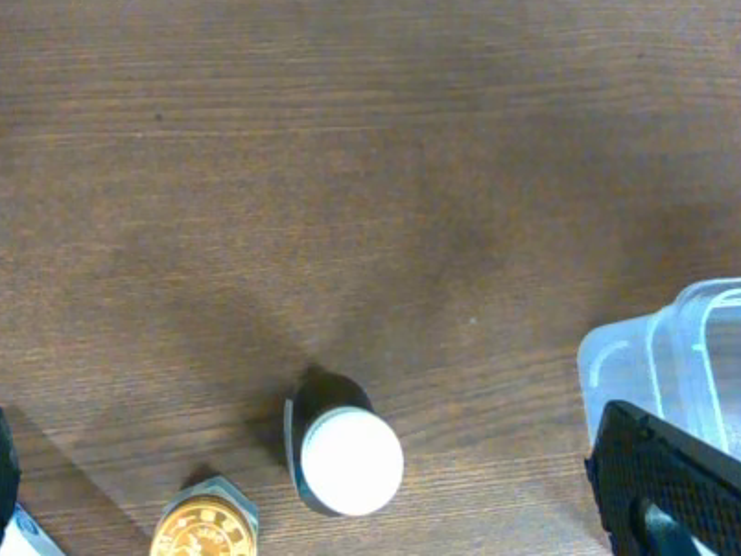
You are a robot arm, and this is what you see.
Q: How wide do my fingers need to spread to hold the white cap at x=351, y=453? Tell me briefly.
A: The physical width of the white cap at x=351, y=453 comes out to 0.031 metres.
